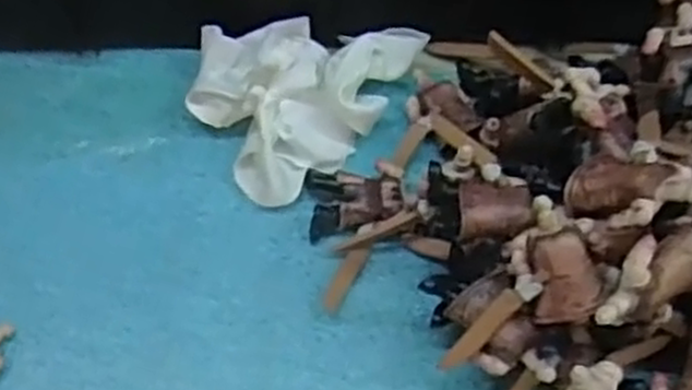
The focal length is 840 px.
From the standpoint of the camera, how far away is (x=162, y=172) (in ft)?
1.404

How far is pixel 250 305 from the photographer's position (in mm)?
394

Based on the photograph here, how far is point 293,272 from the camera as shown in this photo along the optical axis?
405 mm

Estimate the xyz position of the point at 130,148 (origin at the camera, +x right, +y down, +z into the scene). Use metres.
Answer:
(-0.114, -0.024, 0.434)

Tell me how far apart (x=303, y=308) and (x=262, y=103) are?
0.102m

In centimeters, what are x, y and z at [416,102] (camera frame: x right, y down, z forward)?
(3.4, -4.7, 44.4)

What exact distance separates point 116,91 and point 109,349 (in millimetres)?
148

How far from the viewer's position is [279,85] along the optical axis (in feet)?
1.368

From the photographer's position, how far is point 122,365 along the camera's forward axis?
0.372m

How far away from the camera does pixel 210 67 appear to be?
43.6 centimetres

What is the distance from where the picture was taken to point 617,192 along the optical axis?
1.105ft

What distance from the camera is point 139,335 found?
381 mm

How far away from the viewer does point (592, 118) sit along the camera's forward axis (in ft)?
1.195

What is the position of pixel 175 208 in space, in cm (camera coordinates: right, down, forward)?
(-8.7, 0.7, 41.8)
